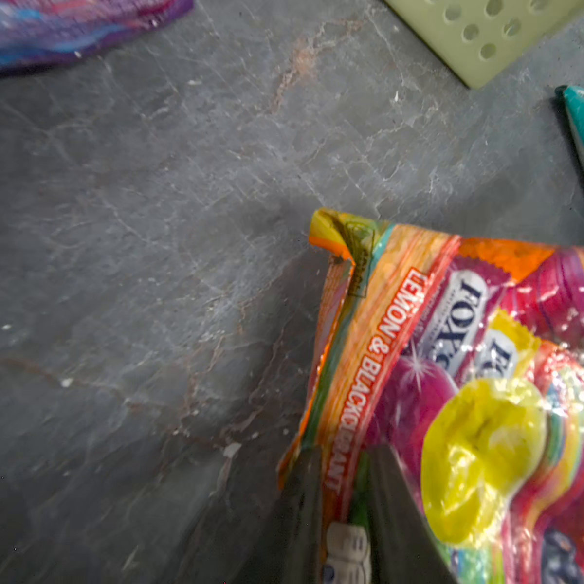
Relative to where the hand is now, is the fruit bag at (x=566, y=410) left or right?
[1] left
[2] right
2

